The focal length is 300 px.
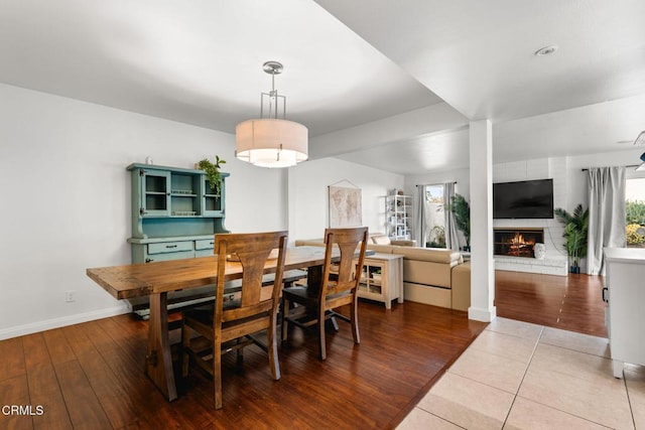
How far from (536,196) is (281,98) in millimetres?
5988

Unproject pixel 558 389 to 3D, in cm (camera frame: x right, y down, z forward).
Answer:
(154, 114, 193)

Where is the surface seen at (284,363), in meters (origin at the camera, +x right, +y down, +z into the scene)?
(-0.29, 1.15, 2.30)

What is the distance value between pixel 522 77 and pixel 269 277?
260 cm

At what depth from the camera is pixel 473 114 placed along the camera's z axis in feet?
9.80

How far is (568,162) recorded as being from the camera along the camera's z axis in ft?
20.3

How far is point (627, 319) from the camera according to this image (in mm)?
2014

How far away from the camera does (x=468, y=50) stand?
1.85 m

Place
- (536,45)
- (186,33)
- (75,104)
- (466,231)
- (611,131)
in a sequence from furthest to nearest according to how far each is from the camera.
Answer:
(466,231)
(611,131)
(75,104)
(186,33)
(536,45)

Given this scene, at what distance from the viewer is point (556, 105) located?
2.74m

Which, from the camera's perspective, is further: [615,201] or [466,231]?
[466,231]

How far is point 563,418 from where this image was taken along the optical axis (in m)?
1.65

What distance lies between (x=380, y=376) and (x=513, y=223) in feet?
20.1

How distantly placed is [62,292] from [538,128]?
6.34 m

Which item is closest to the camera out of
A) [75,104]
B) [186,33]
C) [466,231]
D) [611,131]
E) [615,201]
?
[186,33]

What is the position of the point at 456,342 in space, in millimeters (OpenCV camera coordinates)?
(1193, 1144, 2643)

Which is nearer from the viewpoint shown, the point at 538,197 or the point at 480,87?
the point at 480,87

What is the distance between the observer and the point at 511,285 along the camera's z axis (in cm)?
495

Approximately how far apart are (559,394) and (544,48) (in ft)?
7.11

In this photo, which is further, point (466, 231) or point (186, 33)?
point (466, 231)

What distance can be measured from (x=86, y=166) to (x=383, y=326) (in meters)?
3.69

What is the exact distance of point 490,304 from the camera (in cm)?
318

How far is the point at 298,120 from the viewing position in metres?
4.01
